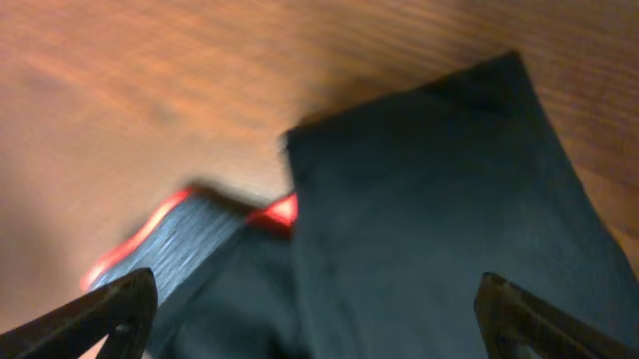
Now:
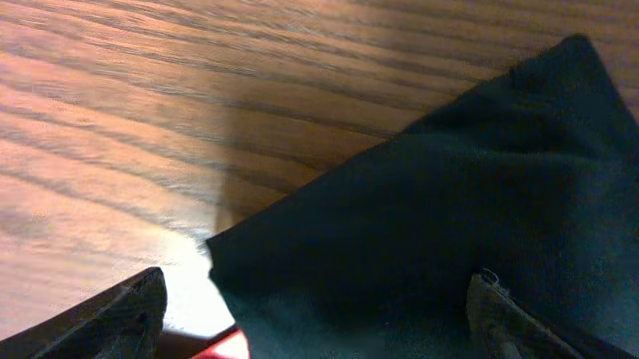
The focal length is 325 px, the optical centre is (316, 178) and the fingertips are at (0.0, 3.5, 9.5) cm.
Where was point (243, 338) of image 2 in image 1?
[295, 198]
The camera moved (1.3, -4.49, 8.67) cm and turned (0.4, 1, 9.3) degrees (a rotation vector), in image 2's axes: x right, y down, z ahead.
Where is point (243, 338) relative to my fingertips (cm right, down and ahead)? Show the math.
Match in image 1: (295, 198)
Lens distortion: small
Corrected for the turn = (295, 198) rotated by (-0.4, -1, -9.3) degrees = (293, 204)
Shift in y = 204 − 338 = -134 px
Pixels from centre = 204 − 178 = 26 px
Depth = (focal length × move down − pixels from centre × move ahead) / shift = (325 × (-4.49) − 26 × 8.67) / (-134) = (-1459.25 − 225.42) / (-134) = -1684.67 / (-134) = 12.6 cm
Right of the camera = (x − centre x) × depth / focal length = (243 − 316) × 12.6 / 325 = -2.8 cm
Down from the camera = (y − centre y) × depth / focal length = (338 − 178) × 12.6 / 325 = 6.2 cm
Offset = (right, down, depth) − fingertips = (-2.8, 6.2, 12.6) − (0.0, 3.5, 9.5) = (-2.8, 2.7, 3.1) cm
Between the fingers? no
